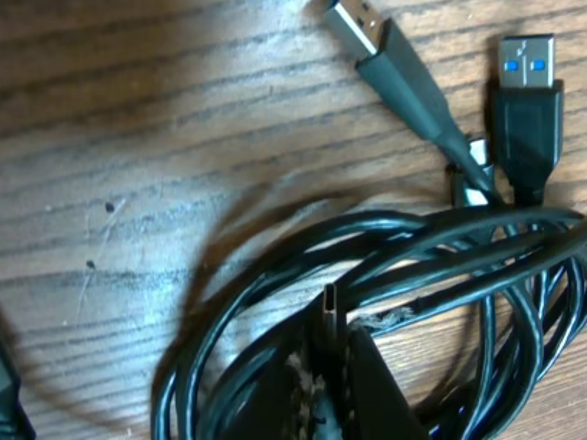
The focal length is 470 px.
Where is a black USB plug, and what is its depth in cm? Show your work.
Position in the image: (527, 97)
Endpoints: (488, 120), (561, 120)
Apparent span = 561 - 488 = 73 px
Actual span ≈ 1.8 cm
Distance = focal length × actual span / apparent span = 470 × 1.8 / 73 = 11.6 cm
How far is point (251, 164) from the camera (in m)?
0.109
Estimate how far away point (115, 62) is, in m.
0.090
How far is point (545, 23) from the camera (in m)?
0.119
